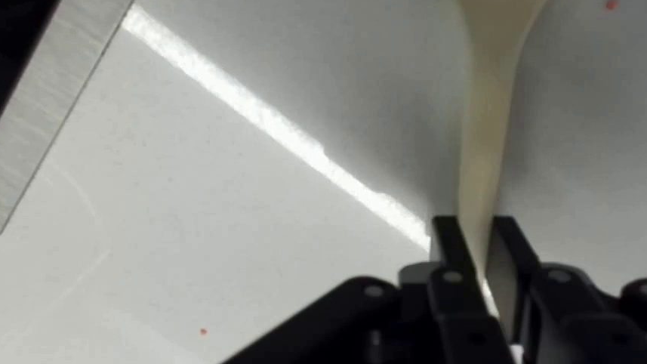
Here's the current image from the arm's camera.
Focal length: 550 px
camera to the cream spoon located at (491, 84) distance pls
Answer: 15.5 centimetres
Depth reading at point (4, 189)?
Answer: 19.0 centimetres
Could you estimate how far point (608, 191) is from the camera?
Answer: 16.4 centimetres
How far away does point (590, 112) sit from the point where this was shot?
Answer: 15.7 centimetres
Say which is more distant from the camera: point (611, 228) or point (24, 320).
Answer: Point (24, 320)
